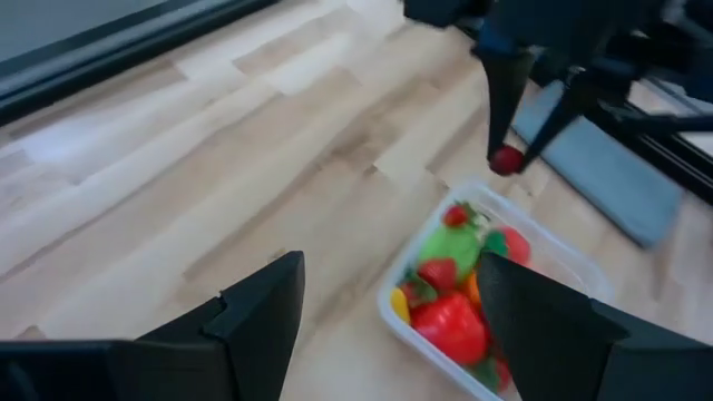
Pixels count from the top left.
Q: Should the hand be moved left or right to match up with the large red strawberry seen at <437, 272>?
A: Right
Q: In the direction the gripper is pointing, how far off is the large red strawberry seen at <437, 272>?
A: 17.0 centimetres
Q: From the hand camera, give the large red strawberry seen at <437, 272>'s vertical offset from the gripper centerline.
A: 10.3 centimetres down
